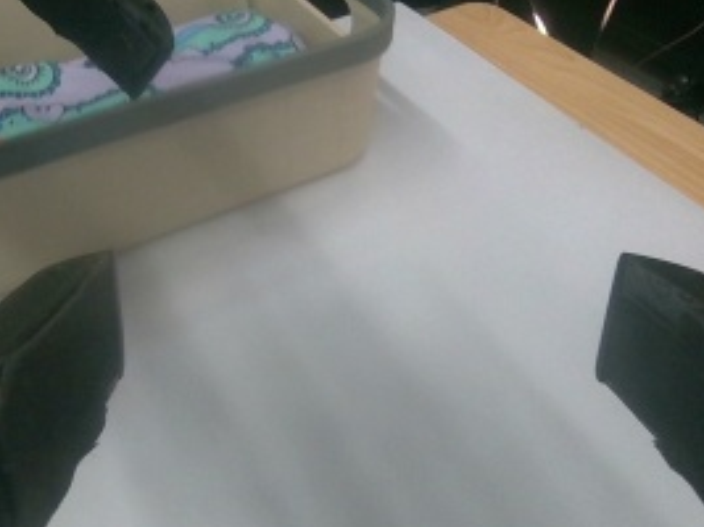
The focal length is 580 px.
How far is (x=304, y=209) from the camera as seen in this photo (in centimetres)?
31.4

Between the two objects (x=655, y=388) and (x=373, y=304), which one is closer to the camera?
(x=655, y=388)

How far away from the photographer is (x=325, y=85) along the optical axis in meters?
0.275

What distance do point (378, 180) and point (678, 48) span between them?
51.17 inches

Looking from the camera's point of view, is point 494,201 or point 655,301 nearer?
point 655,301

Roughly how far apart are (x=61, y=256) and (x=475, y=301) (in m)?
0.200

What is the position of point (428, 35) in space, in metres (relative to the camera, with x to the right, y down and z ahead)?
(0.058, -0.175, 0.441)

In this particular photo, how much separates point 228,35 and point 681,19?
126.0 cm

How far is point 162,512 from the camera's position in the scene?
21.0cm

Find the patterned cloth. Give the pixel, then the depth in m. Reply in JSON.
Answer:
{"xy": [72, 75], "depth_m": 0.326}

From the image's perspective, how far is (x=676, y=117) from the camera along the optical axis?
415 millimetres

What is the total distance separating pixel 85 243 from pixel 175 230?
0.047 metres

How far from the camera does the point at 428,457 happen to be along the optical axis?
0.230 m

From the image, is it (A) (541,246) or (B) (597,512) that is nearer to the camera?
(B) (597,512)

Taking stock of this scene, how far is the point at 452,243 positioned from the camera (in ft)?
0.994

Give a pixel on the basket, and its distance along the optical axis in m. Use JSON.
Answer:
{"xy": [141, 183], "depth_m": 0.257}

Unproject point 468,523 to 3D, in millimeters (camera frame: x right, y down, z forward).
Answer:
(42, 94, 215)

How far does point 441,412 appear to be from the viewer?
0.795ft

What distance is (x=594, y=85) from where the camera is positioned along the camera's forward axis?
439 mm
